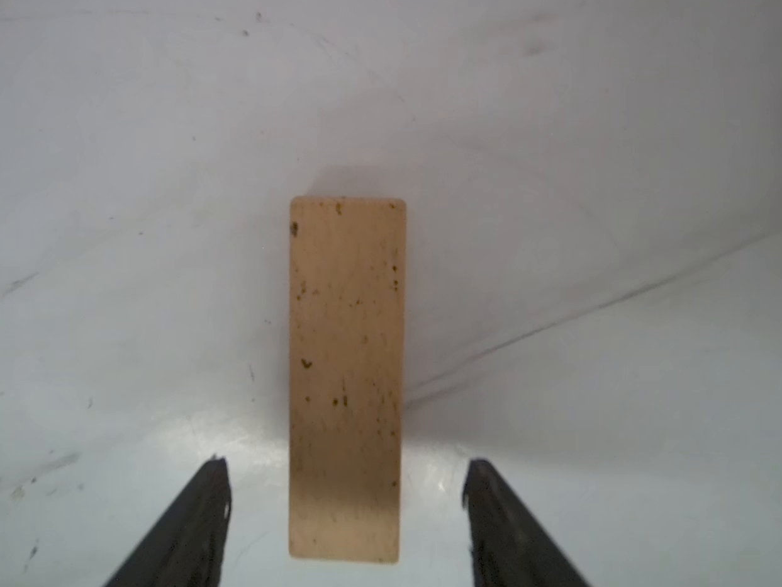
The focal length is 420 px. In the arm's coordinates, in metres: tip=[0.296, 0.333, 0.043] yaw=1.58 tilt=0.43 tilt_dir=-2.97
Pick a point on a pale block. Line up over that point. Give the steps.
Pale block: pixel (345, 343)
Going straight down, the gripper lands at: (347, 473)
Error right in the picture ≈ -0.001 m
Error up in the picture ≈ 0.030 m
Picture right, in the arm's axes = (cos(yaw), sin(yaw)) = (cos(1.58), sin(1.58)) = (-0.009, 1.000)
Picture up, in the arm's axes = (-sin(yaw), cos(yaw)) = (-1.000, -0.009)
Move = error right × picture right + error up × picture up = -0.001 × (-0.009, 1.000) + 0.030 × (-1.000, -0.009) = (-0.030, -0.001) m
Goal = tip + move = (0.296, 0.333) + (-0.030, -0.001) = (0.266, 0.332) m
Length of the move = √((-0.030)² + (-0.001)²) = 0.030 m
Lined up before the move (within 0.02 m)? 0.030 ≥ 0.02, so no
